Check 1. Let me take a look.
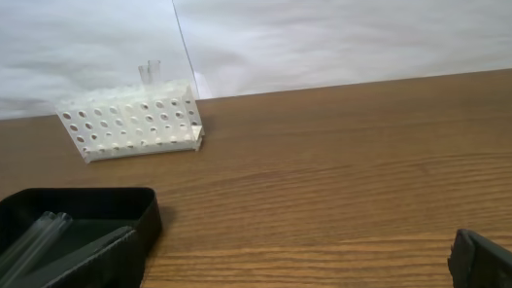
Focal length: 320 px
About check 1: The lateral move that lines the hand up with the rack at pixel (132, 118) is 9 inches left.
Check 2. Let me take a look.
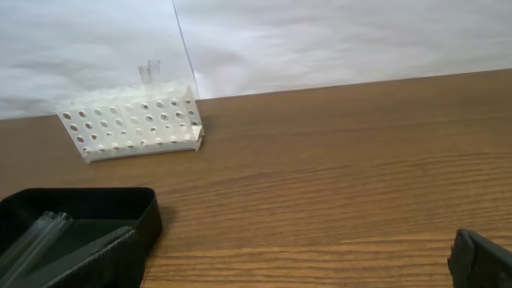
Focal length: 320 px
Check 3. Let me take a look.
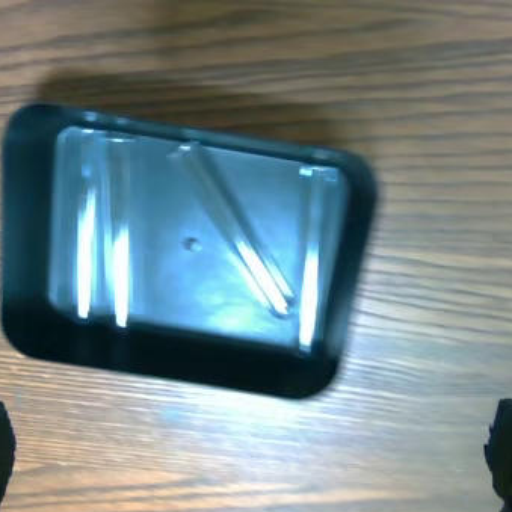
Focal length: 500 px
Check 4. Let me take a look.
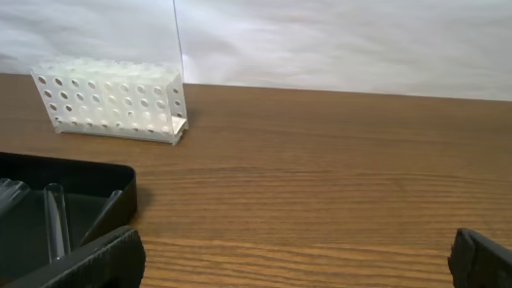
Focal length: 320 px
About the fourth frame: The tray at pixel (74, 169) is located 13 inches from the end effector's fingertips.
